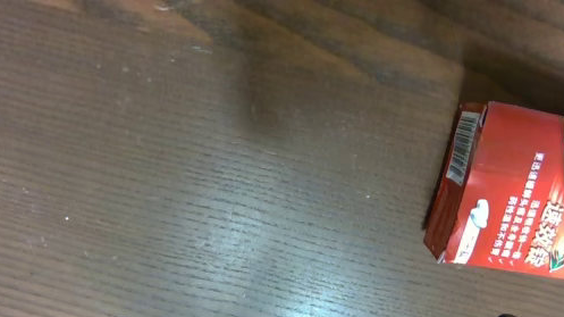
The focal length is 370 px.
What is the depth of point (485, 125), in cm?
14.5
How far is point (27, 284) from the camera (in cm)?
20.7
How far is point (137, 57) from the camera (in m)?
0.170
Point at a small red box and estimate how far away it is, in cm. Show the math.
Pixel: (552, 186)
Edge pixels: (533, 274), (562, 117)
Size in pixels = sqrt((562 - 533)**2 + (274 - 117)**2) = 160 px
Real size ~ 6.8 cm
Distance from the camera = focal length * real size / size in pixels = 370 * 6.8 / 160 = 15.7 cm
